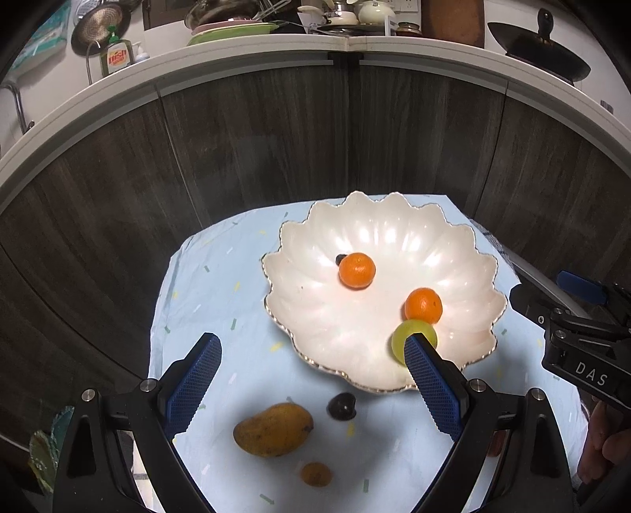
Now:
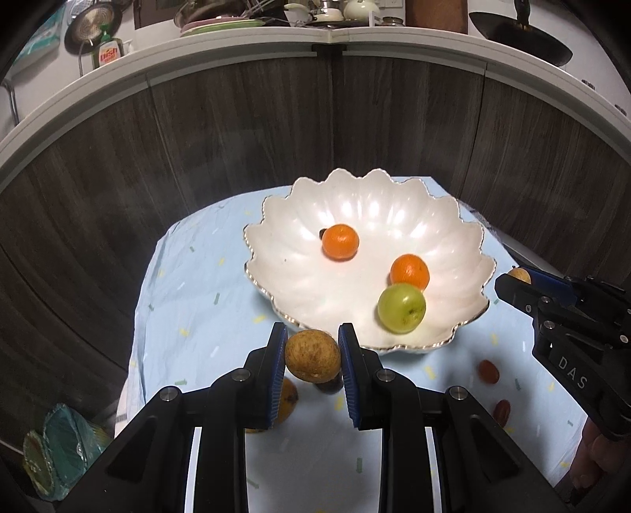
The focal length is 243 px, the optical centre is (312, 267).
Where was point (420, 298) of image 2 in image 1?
[432, 333]
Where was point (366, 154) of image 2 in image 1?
[382, 170]
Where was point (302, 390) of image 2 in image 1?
[317, 419]
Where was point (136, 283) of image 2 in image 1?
[148, 297]
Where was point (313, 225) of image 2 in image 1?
[330, 250]
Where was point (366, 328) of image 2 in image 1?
[379, 362]
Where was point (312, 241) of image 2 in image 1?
[329, 267]
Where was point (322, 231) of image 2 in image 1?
[338, 257]
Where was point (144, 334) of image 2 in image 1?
[161, 356]
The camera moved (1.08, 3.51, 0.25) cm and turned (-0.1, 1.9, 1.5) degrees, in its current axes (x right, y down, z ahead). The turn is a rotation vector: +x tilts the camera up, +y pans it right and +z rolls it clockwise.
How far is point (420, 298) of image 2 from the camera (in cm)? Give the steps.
In image 1: (432, 333)
Lens distortion: too large to triangulate
Depth ≈ 21.2 cm
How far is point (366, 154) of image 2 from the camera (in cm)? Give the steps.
In image 1: (382, 170)
Lens distortion: too large to triangulate
Depth ≈ 58.2 cm
